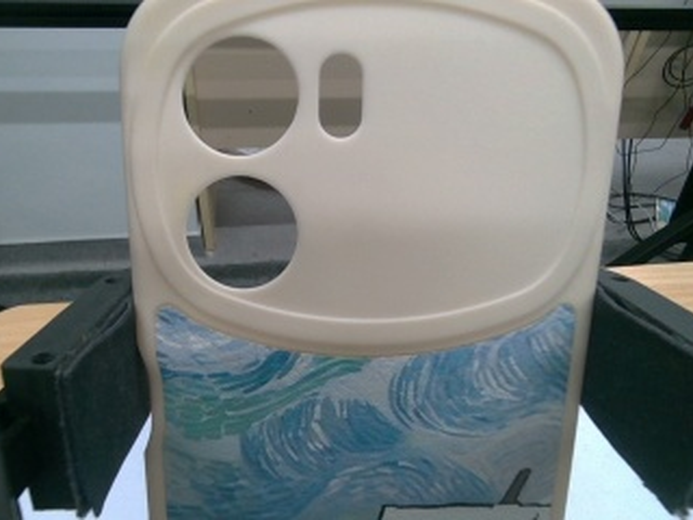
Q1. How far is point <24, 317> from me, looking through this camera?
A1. ~0.299 m

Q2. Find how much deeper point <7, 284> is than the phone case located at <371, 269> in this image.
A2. ~1.163 m

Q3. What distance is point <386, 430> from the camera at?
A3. ~0.078 m

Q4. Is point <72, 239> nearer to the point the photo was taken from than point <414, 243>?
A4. no

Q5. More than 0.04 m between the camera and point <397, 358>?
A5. yes

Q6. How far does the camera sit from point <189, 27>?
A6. ~0.064 m

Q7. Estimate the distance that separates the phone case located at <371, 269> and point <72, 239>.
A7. ~1.439 m

